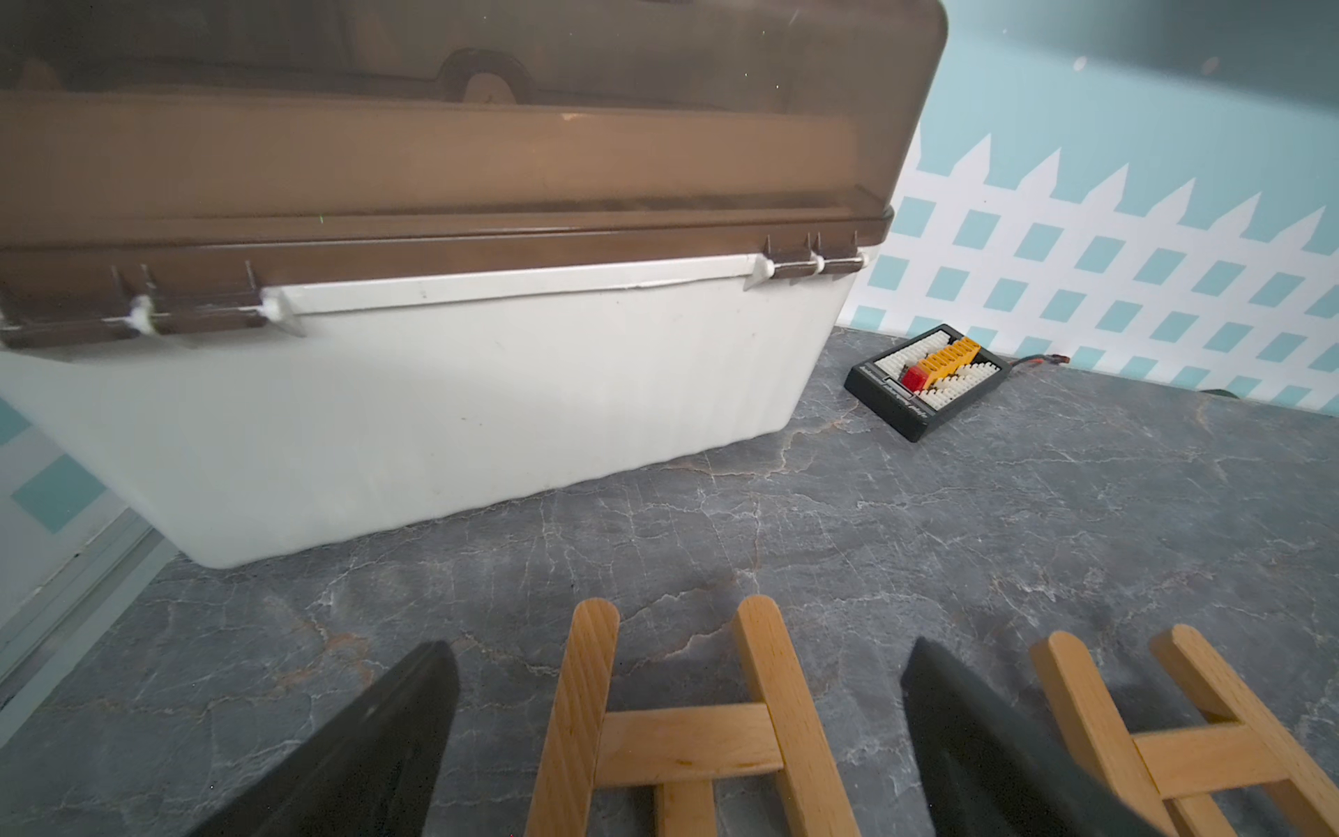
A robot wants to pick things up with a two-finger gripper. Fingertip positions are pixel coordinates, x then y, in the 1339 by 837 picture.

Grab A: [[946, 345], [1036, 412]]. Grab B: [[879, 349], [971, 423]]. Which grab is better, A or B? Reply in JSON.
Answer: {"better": "B", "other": "finger_hits_object"}

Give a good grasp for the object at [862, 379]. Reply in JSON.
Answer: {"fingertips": [[885, 346], [981, 415]]}

